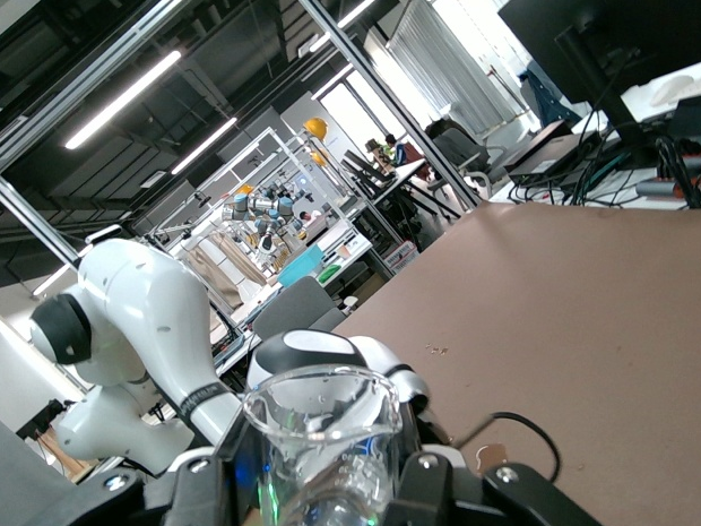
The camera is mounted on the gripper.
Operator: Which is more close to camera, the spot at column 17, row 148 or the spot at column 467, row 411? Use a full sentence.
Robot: Of the spot at column 17, row 148 and the spot at column 467, row 411, the lower depth value goes to the spot at column 467, row 411.
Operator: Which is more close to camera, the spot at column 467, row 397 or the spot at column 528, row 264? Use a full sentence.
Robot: Of the spot at column 467, row 397 and the spot at column 528, row 264, the lower depth value goes to the spot at column 467, row 397.
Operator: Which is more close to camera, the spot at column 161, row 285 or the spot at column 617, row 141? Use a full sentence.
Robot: Of the spot at column 161, row 285 and the spot at column 617, row 141, the lower depth value goes to the spot at column 161, row 285.
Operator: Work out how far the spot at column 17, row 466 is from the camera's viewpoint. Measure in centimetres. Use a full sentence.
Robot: The estimated depth of the spot at column 17, row 466 from the camera is 150.0 centimeters.
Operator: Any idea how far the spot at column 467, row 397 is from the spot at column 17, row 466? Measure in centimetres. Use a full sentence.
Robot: As the crow flies, the spot at column 467, row 397 to the spot at column 17, row 466 is 162.4 centimeters.
